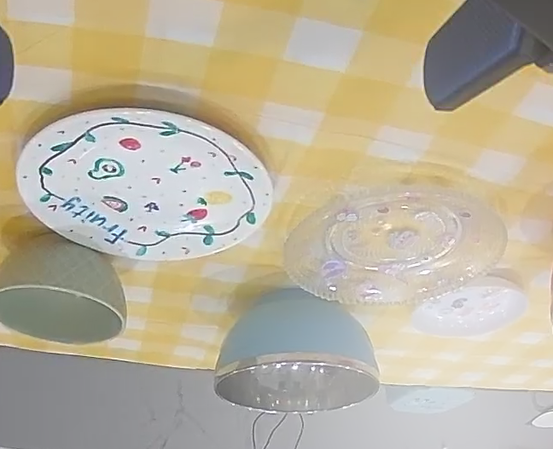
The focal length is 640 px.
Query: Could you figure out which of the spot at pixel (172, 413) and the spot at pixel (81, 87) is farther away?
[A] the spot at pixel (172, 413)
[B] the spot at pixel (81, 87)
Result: [A] the spot at pixel (172, 413)
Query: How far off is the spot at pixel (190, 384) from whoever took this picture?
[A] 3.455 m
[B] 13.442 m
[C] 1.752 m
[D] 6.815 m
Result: [C] 1.752 m
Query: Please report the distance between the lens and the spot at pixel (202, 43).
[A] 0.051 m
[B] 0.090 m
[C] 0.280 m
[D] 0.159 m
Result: [C] 0.280 m
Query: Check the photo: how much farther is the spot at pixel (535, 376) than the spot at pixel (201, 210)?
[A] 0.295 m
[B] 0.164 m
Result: [A] 0.295 m
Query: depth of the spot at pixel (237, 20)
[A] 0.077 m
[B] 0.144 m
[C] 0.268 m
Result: [C] 0.268 m
